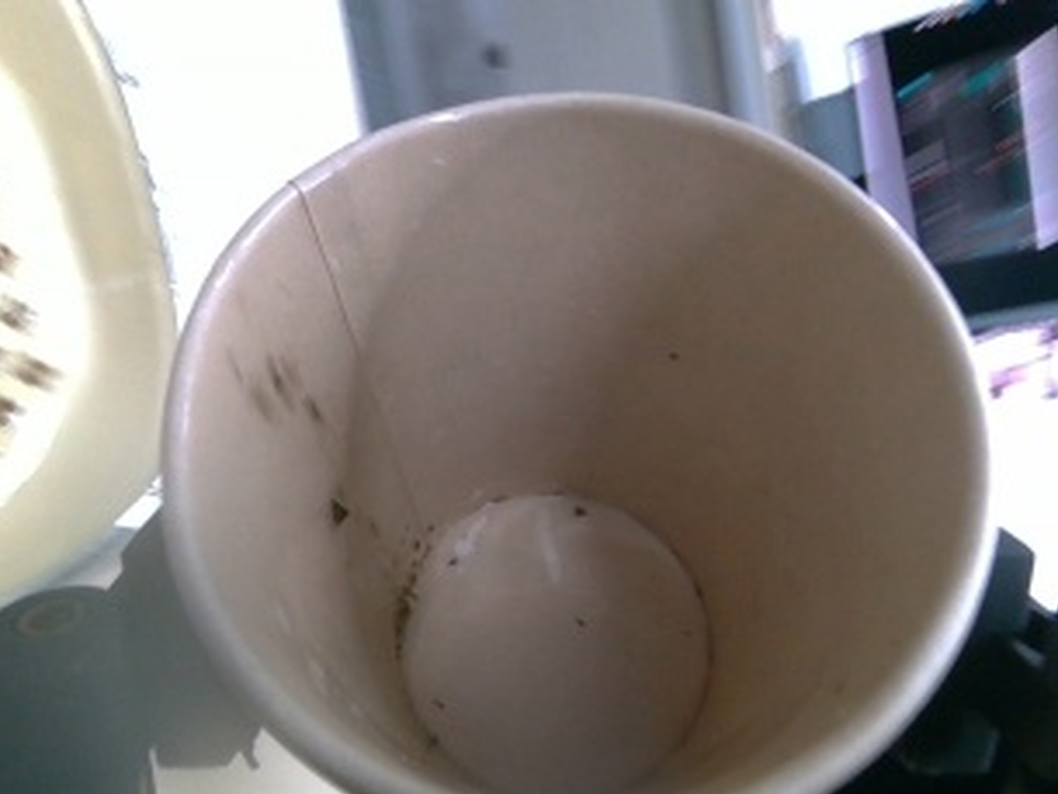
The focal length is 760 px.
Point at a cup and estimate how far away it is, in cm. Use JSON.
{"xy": [664, 320], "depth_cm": 10.7}
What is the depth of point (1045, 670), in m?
0.065
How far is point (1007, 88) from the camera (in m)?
1.348
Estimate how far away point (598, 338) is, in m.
0.117
